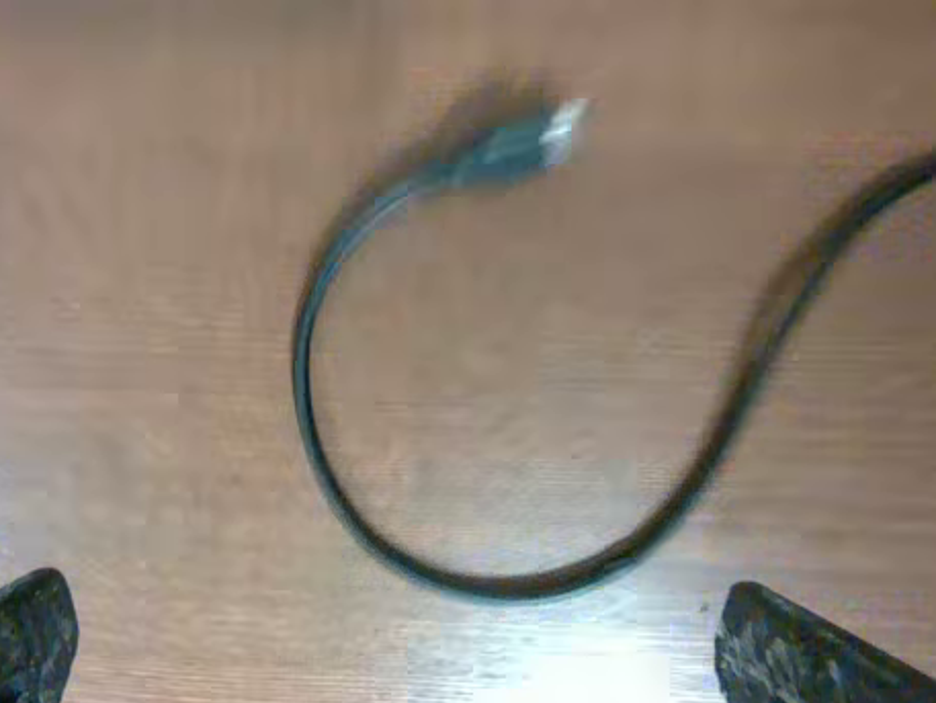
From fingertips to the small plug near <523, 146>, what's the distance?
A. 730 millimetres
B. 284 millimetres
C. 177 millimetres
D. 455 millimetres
C. 177 millimetres
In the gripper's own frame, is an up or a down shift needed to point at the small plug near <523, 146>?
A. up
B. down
A. up
